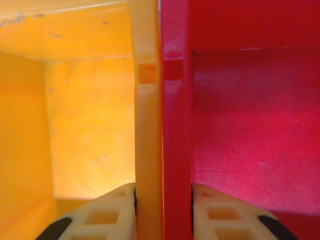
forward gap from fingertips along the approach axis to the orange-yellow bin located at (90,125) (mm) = 79
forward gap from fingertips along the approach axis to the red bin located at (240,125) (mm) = 58
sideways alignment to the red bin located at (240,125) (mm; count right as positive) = 58
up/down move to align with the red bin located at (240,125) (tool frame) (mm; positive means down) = -7
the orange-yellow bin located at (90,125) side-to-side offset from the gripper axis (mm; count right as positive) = -61
